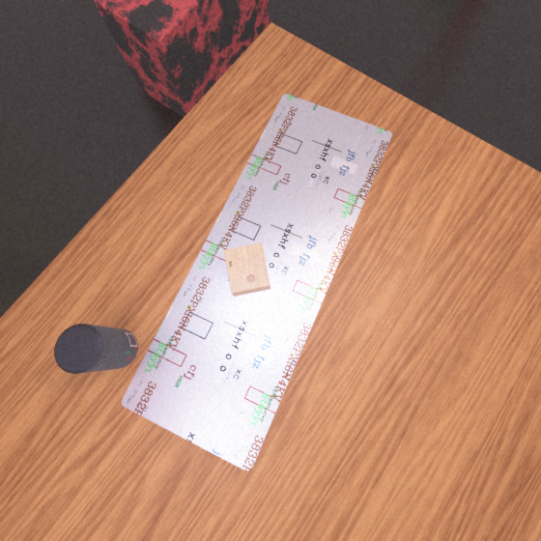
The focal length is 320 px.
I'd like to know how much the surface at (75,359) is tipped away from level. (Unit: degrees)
approximately 0°
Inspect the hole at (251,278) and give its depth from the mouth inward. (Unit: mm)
approximately 7 mm
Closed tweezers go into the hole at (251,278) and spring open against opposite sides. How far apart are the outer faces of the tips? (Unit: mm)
approximately 14 mm
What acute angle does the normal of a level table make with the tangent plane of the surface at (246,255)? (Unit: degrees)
approximately 89°
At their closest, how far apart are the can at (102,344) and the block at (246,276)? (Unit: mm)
approximately 179 mm
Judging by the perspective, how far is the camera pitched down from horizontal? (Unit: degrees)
approximately 76°
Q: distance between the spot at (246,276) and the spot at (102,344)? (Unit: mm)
approximately 230 mm
